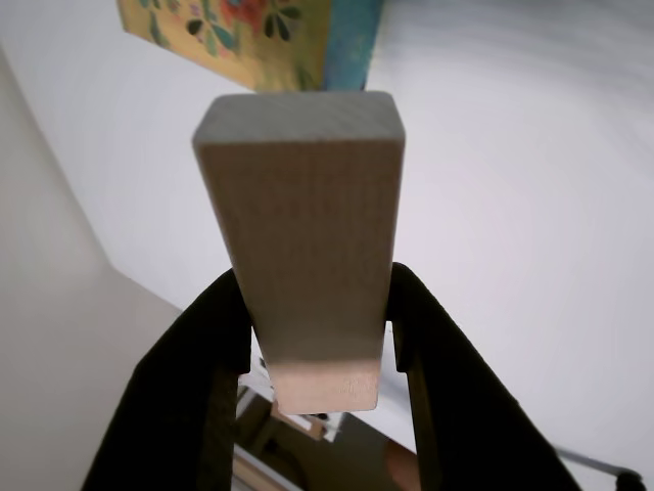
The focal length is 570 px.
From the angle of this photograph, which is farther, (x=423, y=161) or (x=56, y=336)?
(x=56, y=336)

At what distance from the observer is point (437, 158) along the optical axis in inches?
10.86

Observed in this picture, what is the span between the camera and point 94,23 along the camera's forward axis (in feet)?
1.181

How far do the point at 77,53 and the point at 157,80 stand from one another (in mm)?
115

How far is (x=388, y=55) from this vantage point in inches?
9.93

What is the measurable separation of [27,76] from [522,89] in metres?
0.494

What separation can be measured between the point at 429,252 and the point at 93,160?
0.367 m

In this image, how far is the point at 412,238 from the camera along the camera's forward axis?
0.321 m

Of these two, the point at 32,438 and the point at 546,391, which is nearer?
the point at 546,391

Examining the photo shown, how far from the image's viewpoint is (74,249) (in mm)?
683

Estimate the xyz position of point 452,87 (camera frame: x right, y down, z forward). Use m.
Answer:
(0.039, -0.071, 0.248)

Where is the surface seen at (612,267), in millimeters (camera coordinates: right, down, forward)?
(121, 13, 254)

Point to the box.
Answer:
(255, 37)

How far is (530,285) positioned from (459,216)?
54 millimetres

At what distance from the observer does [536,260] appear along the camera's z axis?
0.277 meters

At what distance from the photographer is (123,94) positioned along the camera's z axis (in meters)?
0.395

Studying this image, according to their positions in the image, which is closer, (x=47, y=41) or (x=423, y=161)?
(x=423, y=161)

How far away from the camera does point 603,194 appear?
236 mm
